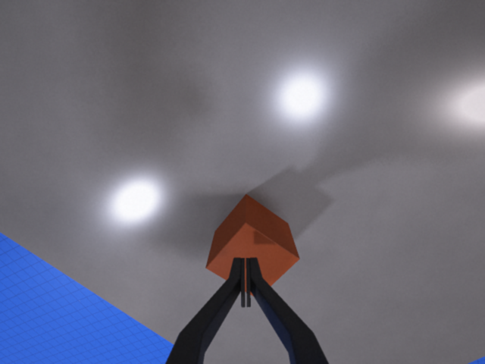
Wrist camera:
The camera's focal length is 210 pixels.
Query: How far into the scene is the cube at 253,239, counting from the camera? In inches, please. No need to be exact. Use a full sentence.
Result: The camera sees the cube at 253,239 at a depth of 6 inches.
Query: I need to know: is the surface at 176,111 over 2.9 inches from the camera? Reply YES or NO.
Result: YES
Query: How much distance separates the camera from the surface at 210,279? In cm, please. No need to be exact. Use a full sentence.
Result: The surface at 210,279 lies at roughly 22 centimeters from the camera.
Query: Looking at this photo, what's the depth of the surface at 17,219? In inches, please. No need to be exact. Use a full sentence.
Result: The surface at 17,219 lies at roughly 8 inches from the camera.
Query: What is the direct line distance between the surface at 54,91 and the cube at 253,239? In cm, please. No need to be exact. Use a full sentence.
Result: A string stretched from the surface at 54,91 to the cube at 253,239 would measure 18 centimeters.
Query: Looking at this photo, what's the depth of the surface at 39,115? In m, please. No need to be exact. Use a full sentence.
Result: The distance between the lens and the surface at 39,115 is 0.17 meters.
